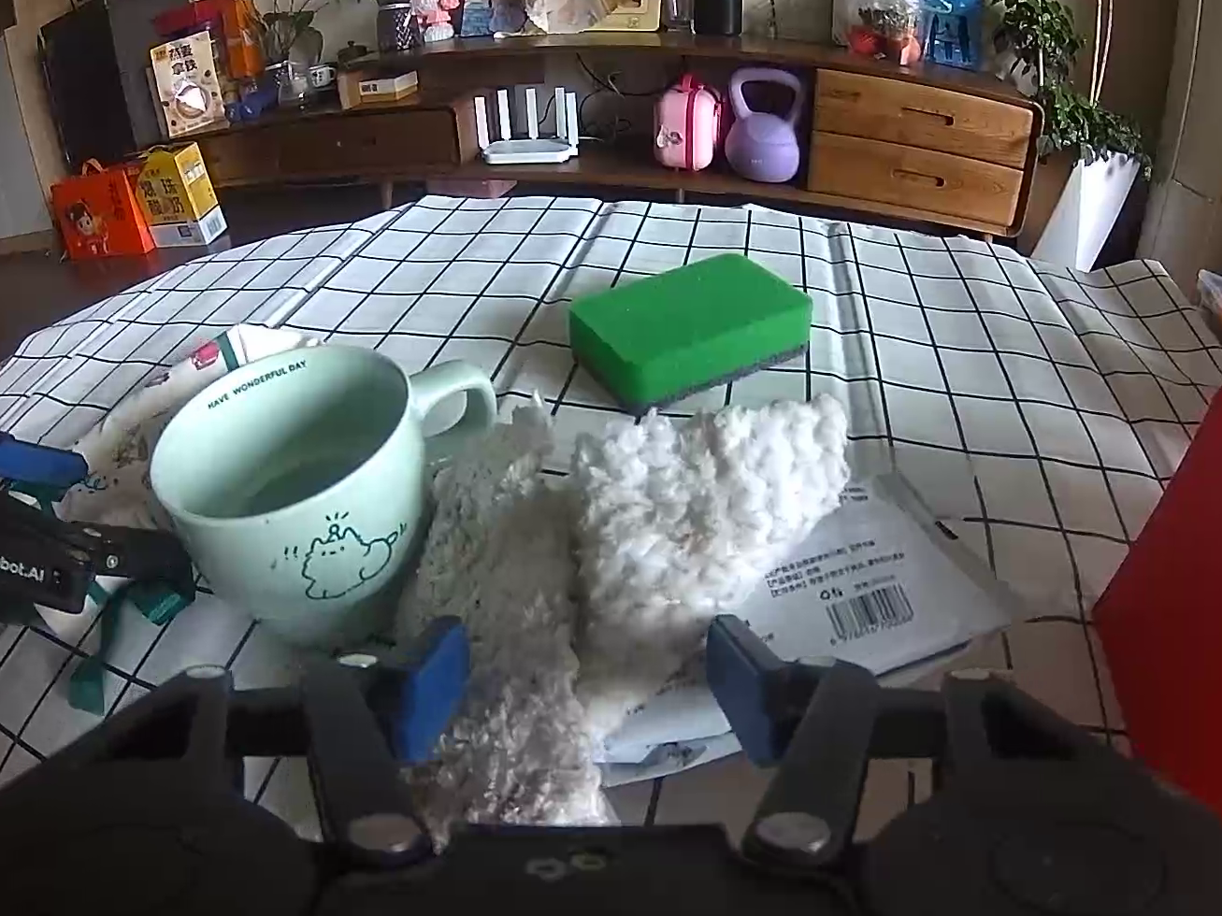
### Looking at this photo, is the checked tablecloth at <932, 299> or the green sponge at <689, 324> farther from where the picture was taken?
The checked tablecloth.

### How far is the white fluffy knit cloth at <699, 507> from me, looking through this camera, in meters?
Approx. 0.156 m.

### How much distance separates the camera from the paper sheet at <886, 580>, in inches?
Approx. 6.4 in.

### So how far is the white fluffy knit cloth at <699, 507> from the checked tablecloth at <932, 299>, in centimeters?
Approx. 30.6 cm.

